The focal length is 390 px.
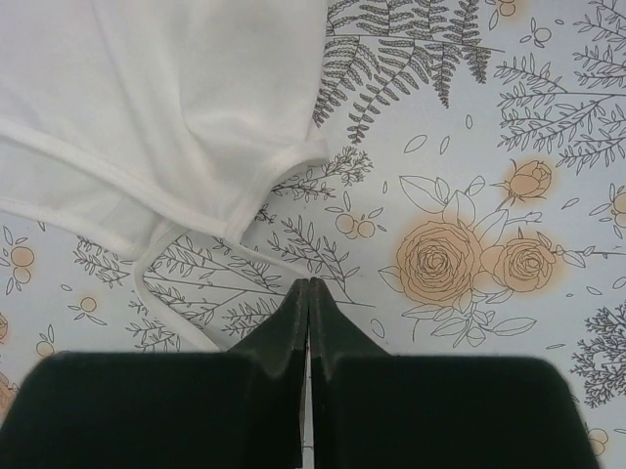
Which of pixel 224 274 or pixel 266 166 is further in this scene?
pixel 224 274

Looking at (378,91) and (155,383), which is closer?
(155,383)

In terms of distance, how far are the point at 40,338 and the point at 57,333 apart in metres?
0.01

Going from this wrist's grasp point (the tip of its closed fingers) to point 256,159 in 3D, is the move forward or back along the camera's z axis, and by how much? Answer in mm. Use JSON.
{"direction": "forward", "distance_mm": 24}

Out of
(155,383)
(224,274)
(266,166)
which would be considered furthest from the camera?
(224,274)

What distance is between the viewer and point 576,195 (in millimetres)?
177

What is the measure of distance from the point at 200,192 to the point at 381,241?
0.298 ft

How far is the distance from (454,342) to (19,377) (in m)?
0.23

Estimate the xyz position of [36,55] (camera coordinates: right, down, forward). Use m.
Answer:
(-0.137, -0.091, 0.188)

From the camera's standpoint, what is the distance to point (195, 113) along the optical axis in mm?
179

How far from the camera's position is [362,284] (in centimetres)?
18.9

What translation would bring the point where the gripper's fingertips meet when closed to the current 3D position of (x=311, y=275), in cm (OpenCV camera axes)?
(0.0, -0.1, 4.1)

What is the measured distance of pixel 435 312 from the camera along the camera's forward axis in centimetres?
18.8

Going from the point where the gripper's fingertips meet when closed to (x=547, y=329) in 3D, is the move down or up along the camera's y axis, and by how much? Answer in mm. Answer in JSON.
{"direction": "down", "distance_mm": 25}

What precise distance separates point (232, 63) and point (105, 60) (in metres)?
0.07

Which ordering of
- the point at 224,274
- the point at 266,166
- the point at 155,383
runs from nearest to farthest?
the point at 155,383
the point at 266,166
the point at 224,274

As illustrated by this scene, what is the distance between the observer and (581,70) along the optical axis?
0.562 ft

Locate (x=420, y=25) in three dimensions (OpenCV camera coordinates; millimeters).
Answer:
(49, -98, 174)

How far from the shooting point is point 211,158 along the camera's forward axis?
18.1 cm

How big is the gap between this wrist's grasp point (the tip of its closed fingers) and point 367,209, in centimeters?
5.6

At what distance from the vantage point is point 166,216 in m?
0.18

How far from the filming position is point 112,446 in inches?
1.17

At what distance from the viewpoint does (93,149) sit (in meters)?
0.19

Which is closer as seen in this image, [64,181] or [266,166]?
[266,166]

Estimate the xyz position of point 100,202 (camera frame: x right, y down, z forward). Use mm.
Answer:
(-108, -18, 194)

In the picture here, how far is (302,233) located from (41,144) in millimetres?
140

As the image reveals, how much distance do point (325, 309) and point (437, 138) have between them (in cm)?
11.2
